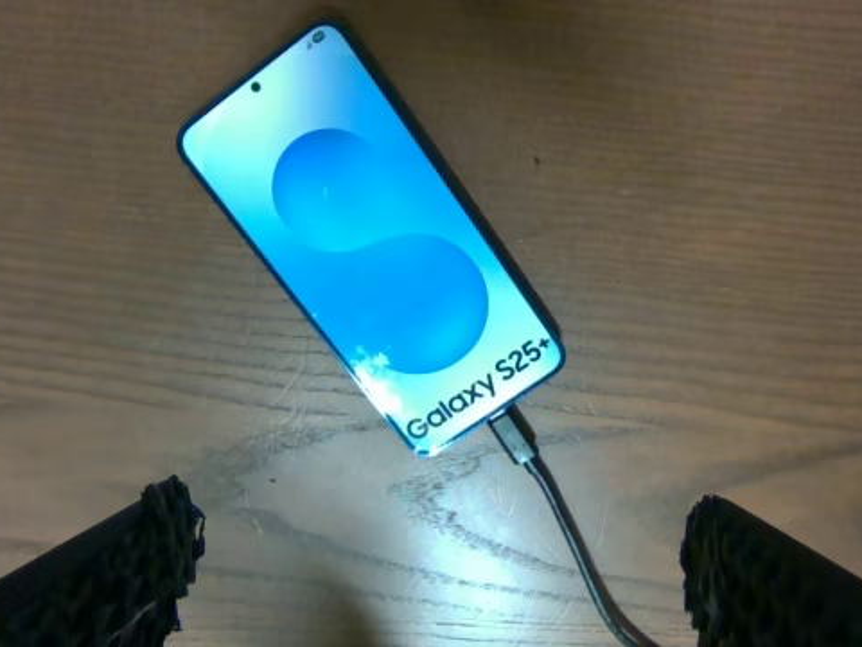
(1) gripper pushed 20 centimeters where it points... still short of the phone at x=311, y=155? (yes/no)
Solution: no
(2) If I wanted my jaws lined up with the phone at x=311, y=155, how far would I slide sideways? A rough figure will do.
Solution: 2 inches to the left
